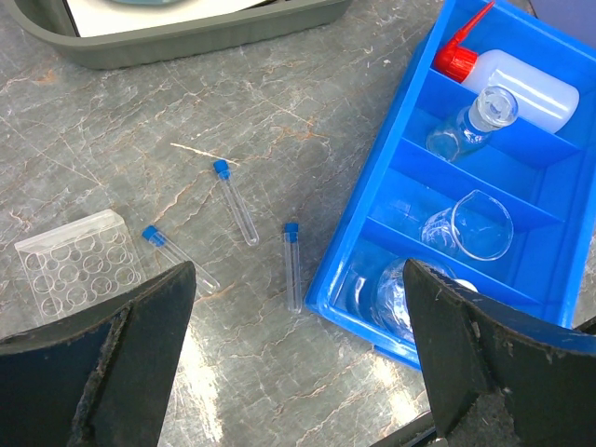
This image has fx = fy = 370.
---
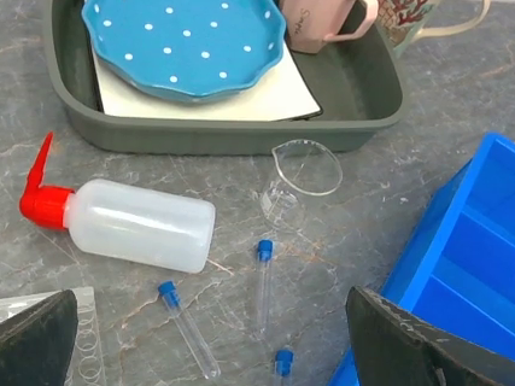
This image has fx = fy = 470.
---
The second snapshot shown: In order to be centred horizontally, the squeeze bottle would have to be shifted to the right.
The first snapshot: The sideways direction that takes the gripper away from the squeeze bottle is left.
